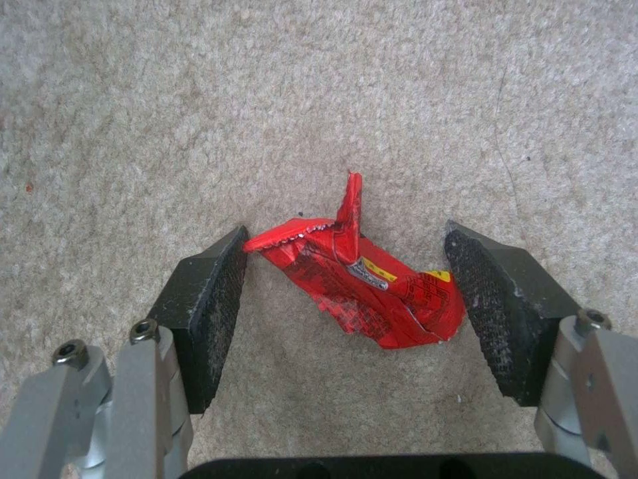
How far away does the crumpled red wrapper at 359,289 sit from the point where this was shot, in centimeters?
Its depth is about 11.9 cm.
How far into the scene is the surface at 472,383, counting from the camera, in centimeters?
Around 13.8 cm.
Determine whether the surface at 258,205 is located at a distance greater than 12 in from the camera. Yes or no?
No.
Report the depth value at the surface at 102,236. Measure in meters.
Estimated at 0.134 m.
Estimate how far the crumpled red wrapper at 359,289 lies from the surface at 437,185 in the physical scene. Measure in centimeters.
That's roughly 4.7 cm.
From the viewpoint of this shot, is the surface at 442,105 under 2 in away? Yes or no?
No.
